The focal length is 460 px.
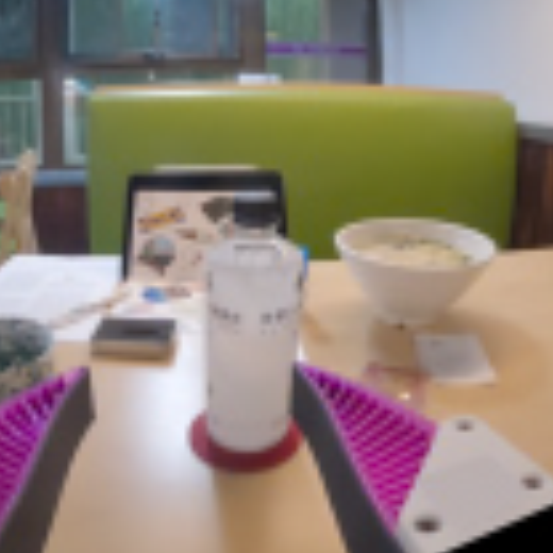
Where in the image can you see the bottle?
(252, 337)

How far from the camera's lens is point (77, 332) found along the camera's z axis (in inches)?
21.65

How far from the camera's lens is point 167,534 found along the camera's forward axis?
272 mm

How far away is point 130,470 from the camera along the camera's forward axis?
1.083ft

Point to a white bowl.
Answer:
[412, 268]

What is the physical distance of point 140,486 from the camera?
31.5 cm

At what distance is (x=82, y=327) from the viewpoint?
566 millimetres

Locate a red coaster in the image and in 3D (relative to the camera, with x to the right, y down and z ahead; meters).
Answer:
[247, 459], at (-0.017, 0.143, 0.341)

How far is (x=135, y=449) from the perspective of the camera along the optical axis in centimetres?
35.7

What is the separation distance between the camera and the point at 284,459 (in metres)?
0.359

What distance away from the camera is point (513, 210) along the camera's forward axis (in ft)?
4.690
